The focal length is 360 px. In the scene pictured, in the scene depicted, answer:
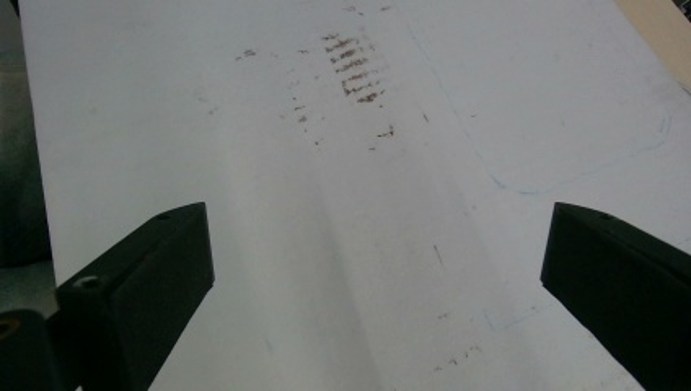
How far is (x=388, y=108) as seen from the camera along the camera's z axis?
0.909 feet

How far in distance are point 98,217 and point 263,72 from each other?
0.514 ft

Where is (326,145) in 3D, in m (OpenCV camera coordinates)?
(-0.013, -0.036, 0.263)

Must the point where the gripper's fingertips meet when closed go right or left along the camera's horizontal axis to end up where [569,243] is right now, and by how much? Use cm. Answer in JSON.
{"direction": "right", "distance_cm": 4.6}

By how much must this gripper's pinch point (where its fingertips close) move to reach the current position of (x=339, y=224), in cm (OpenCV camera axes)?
(-1.2, 1.3, 13.2)

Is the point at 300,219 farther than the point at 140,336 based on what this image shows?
Yes

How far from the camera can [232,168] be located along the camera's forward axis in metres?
0.253

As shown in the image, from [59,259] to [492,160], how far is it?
0.306 meters

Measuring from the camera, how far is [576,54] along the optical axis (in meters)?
0.308

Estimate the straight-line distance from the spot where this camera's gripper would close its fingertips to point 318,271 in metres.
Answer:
0.131

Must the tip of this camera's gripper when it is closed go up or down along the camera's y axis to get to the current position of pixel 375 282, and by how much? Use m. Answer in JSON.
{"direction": "down", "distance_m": 0.051}

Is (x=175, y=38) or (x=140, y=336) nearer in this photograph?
(x=140, y=336)

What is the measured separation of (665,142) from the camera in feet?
0.934

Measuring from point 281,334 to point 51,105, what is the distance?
0.778ft

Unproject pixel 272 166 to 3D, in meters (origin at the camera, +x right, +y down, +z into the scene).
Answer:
(-0.052, -0.020, 0.255)

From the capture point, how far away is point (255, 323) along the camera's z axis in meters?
0.221

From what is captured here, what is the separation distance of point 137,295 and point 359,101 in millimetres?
237

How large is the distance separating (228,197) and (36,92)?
0.554ft

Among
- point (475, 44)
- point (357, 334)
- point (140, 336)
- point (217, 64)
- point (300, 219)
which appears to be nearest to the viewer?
point (140, 336)

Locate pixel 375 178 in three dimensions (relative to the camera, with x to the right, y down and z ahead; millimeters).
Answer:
(22, -12, 258)

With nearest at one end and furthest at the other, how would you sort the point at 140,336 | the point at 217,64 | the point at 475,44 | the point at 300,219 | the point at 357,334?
the point at 140,336 < the point at 357,334 < the point at 300,219 < the point at 217,64 < the point at 475,44

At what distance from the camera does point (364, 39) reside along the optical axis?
0.297 m

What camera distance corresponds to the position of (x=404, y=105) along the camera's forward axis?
279 mm

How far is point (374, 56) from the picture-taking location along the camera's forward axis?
0.959ft

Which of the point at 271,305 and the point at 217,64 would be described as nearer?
the point at 271,305

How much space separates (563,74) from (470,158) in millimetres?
123

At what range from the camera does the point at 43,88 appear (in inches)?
10.34
